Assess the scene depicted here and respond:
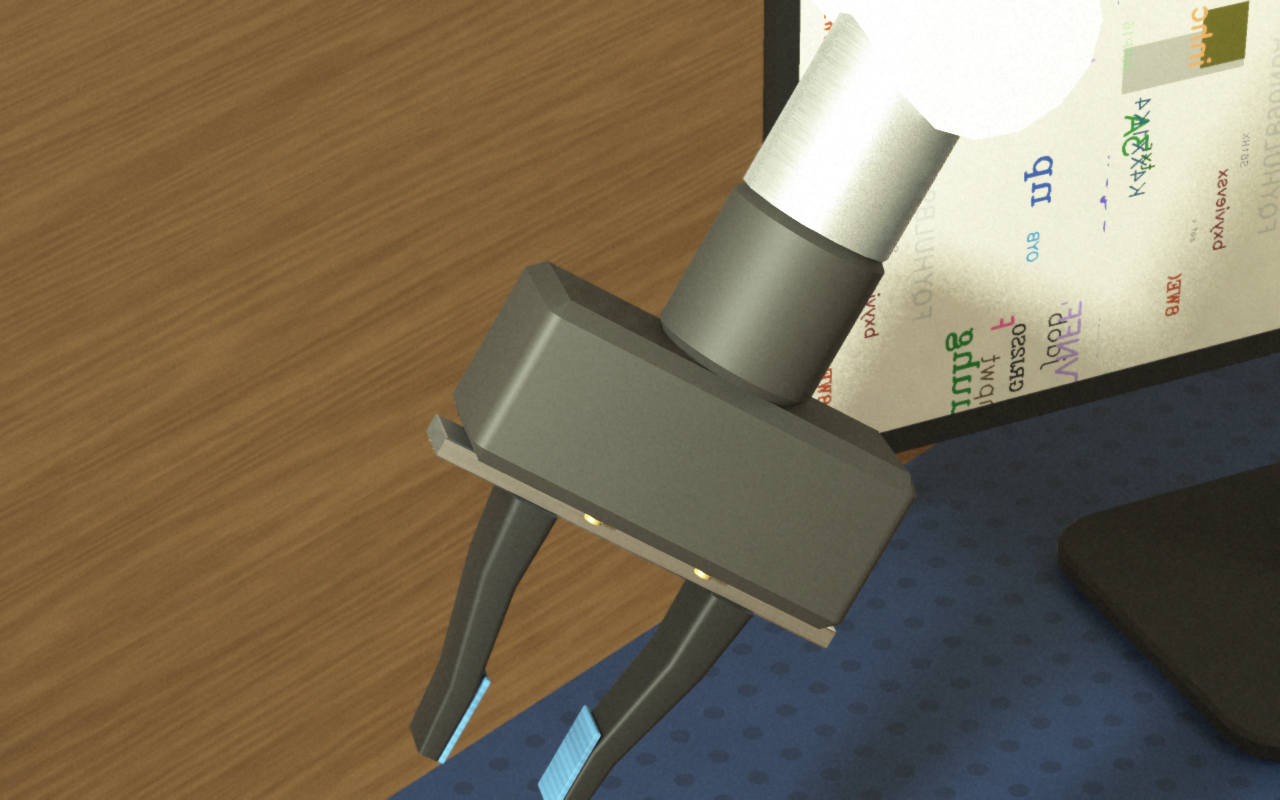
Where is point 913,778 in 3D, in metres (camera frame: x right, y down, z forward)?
(0.101, 0.140, 1.544)

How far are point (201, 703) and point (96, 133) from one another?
931 mm

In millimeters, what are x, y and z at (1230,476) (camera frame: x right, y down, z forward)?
(241, 31, 1698)

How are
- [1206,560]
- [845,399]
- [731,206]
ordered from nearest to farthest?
1. [731,206]
2. [845,399]
3. [1206,560]

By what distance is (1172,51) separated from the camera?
4.790 feet

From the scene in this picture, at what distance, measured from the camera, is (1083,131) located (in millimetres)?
1460

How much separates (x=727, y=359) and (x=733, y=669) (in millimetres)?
532

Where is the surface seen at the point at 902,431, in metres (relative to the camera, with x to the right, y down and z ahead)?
(0.094, 0.011, 1.493)

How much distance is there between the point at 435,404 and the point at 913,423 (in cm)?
206.0

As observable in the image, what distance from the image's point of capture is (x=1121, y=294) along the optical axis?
1505 mm

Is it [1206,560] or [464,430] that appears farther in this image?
[1206,560]

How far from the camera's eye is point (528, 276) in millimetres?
1102

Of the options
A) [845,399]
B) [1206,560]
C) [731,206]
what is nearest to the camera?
[731,206]

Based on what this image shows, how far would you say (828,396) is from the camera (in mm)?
1469

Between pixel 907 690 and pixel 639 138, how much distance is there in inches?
93.34

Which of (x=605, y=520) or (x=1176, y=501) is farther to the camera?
(x=1176, y=501)

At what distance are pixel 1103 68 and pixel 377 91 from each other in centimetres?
260.6

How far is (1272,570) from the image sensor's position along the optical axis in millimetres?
1640

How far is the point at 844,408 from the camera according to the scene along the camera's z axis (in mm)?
1475

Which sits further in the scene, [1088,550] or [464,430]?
[1088,550]

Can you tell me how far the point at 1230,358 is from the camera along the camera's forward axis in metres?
1.545

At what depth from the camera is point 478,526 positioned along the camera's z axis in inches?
43.99

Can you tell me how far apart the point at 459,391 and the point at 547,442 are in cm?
4.2
